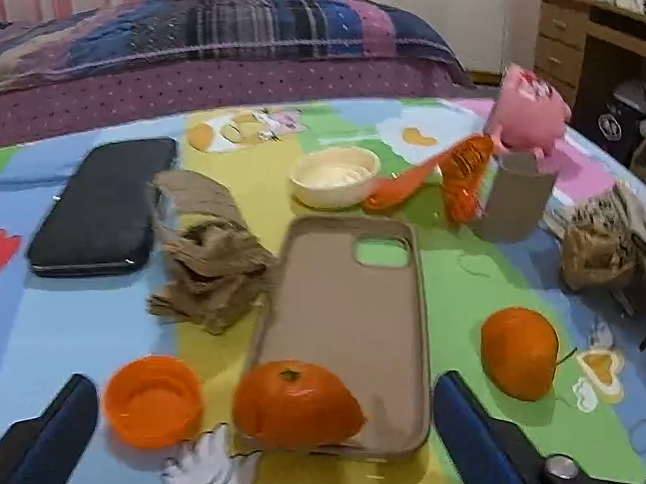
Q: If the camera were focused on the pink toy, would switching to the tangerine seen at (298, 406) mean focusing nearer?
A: yes
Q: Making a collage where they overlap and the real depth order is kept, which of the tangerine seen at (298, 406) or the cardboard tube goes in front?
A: the tangerine
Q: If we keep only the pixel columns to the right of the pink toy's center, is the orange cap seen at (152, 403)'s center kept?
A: no
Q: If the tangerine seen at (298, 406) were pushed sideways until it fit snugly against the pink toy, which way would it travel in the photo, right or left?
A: right
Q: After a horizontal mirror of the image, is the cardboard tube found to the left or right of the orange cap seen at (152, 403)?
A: left
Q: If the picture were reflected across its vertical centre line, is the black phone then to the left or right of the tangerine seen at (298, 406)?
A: right
